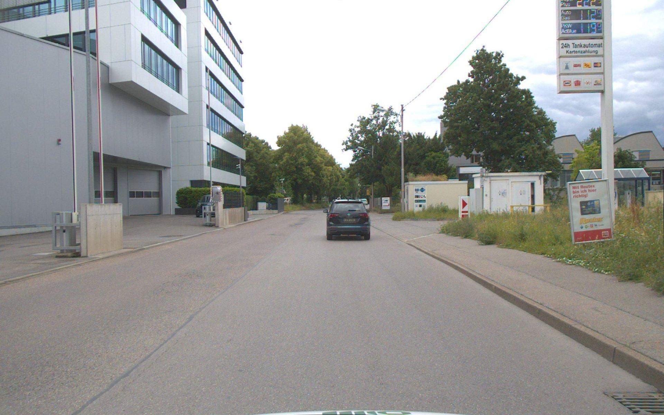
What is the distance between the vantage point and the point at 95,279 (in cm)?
1160

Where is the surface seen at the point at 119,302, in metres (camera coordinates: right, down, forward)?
(-3.42, 1.47, 8.76)

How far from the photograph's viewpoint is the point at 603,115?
51.1 feet

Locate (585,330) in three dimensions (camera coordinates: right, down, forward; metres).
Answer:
(2.80, 1.36, 6.31)

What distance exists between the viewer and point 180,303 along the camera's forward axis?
28.2ft

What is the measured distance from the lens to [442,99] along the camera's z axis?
2023 inches

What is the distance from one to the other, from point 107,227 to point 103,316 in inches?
391

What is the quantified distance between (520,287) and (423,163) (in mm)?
52958

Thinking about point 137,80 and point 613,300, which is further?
point 137,80

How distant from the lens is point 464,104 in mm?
49756

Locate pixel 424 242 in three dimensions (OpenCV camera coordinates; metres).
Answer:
(3.09, 1.28, 19.76)

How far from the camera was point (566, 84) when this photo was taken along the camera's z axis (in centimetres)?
1538

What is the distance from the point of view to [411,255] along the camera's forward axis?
1581 cm

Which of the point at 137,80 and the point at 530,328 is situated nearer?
the point at 530,328

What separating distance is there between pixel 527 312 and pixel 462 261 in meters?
5.31

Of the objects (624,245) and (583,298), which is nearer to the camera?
(583,298)

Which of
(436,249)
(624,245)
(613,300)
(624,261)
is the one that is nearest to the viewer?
(613,300)

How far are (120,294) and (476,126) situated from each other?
146 feet

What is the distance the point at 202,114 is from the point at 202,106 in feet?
2.33

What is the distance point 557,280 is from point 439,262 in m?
4.37

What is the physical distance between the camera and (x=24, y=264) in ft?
46.2

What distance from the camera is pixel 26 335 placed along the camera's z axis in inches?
258

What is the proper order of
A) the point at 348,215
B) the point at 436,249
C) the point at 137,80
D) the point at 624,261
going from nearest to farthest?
1. the point at 624,261
2. the point at 436,249
3. the point at 348,215
4. the point at 137,80
